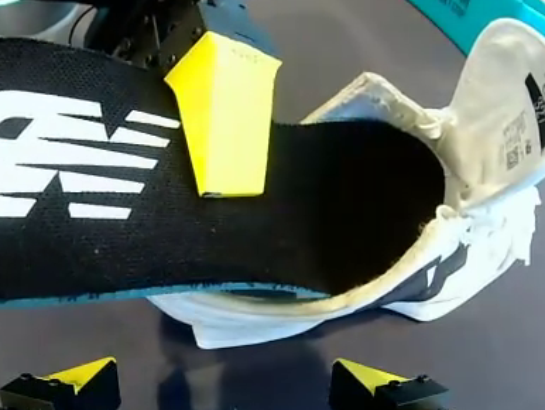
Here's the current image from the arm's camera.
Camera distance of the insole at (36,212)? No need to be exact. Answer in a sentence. The insole at (36,212) has a depth from the camera of 4 cm.
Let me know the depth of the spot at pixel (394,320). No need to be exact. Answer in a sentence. The image puts the spot at pixel (394,320) at a depth of 18 cm.
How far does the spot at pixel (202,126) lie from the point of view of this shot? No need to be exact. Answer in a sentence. From where the picture was taken, the spot at pixel (202,126) is about 7 cm away.
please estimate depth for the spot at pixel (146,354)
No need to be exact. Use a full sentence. The distance between the camera and the spot at pixel (146,354) comes out to 17 cm.
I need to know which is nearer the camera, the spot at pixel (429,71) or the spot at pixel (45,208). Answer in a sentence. In the comparison between the spot at pixel (429,71) and the spot at pixel (45,208), the closer to the camera is the spot at pixel (45,208).
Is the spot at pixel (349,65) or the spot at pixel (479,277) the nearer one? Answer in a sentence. When the spot at pixel (349,65) and the spot at pixel (479,277) are compared by distance to the camera, the closer is the spot at pixel (479,277).
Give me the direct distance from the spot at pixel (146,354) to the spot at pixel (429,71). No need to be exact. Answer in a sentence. Measured in 3D, the distance from the spot at pixel (146,354) to the spot at pixel (429,71) is 41 cm.
